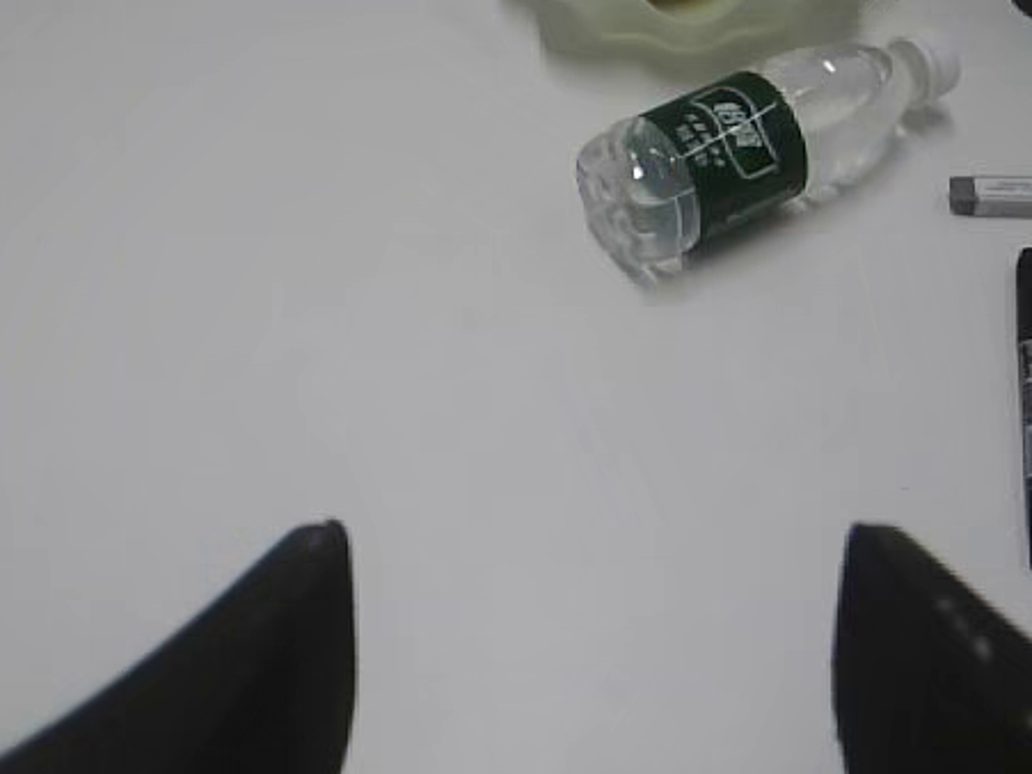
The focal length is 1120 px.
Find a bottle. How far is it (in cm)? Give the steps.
Location: (802, 124)
Edges: (744, 72), (796, 196)
Size in the image = sqrt((796 - 744)**2 + (196 - 72)**2) = 134 px
Real size ~ 5.5 cm
Depth = focal length * real size / size in the image = 1120 * 5.5 / 134 = 46.0 cm
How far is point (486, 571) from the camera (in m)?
0.381
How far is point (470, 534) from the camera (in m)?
0.391
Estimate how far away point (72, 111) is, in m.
0.561
